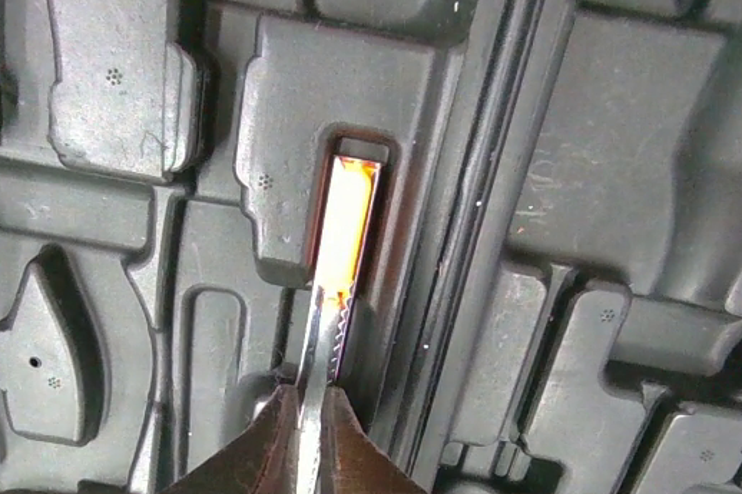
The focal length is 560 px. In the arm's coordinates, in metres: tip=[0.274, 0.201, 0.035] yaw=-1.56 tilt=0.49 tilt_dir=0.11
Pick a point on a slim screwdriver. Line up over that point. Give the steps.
Slim screwdriver: at (347, 225)
Where the gripper would land: (311, 401)
Error right in the picture ≈ 0.010 m
Error up in the picture ≈ 0.049 m
Picture right, in the arm's axes = (cos(yaw), sin(yaw)) = (cos(-1.56), sin(-1.56)) = (0.011, -1.000)
Picture up, in the arm's axes = (-sin(yaw), cos(yaw)) = (1.000, 0.011)
Move = error right × picture right + error up × picture up = 0.010 × (0.011, -1.000) + 0.049 × (1.000, 0.011) = (0.049, -0.009) m
Goal = tip + move = (0.274, 0.201) + (0.049, -0.009) = (0.323, 0.192) m
Distance to move = √(0.049² + (-0.009)²) = 0.050 m
Lined up before moving (within 0.02 m)? 0.050 ≥ 0.02, so no
